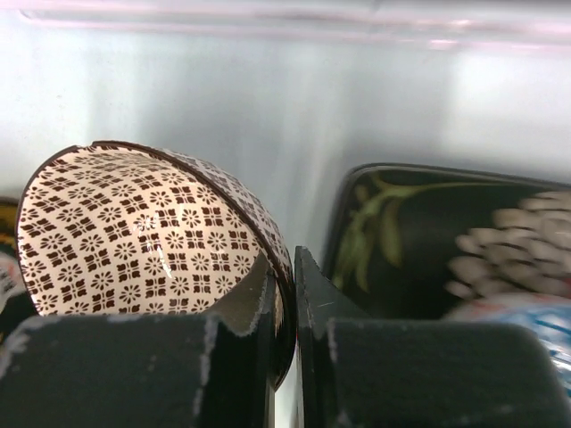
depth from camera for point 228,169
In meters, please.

0.21 m

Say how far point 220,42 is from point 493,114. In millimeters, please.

158 mm

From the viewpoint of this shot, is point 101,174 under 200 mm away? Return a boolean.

true

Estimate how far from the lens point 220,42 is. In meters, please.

0.20 m

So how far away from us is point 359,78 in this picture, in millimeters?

192 mm

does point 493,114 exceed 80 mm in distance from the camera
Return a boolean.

true

